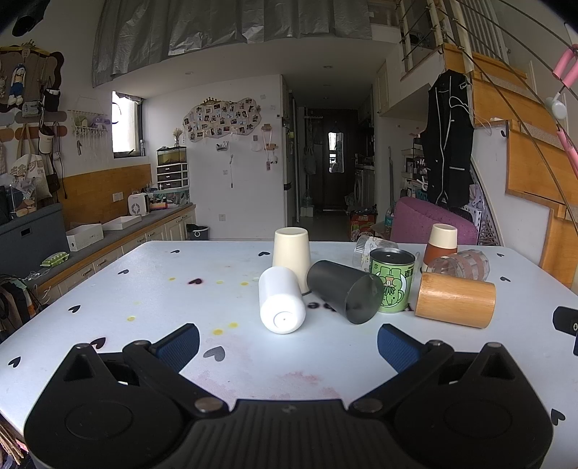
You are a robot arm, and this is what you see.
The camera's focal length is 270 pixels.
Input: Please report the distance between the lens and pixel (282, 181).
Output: 2669 millimeters
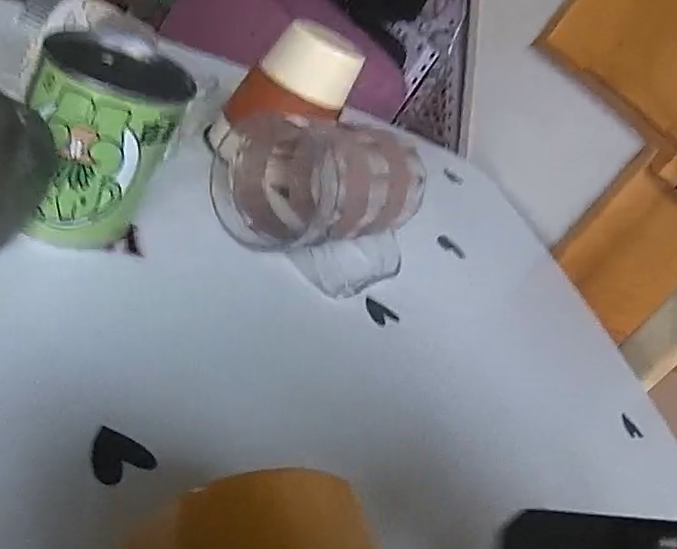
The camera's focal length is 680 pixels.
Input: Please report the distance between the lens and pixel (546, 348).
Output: 494 millimeters
